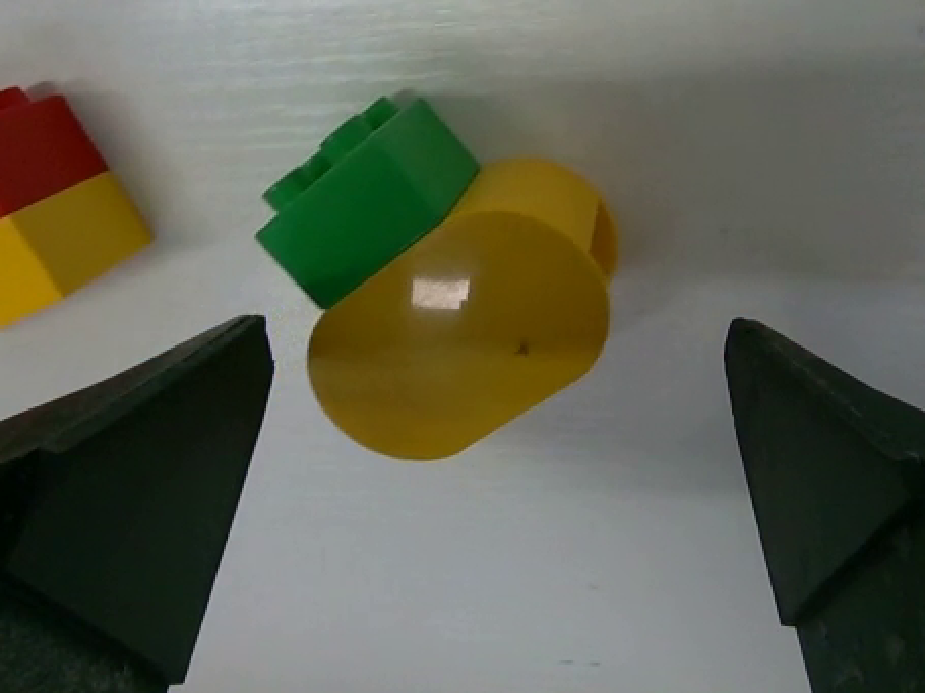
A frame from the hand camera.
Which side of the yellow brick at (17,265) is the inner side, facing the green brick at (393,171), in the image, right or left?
Right

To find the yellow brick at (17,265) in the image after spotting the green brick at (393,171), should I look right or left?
Left

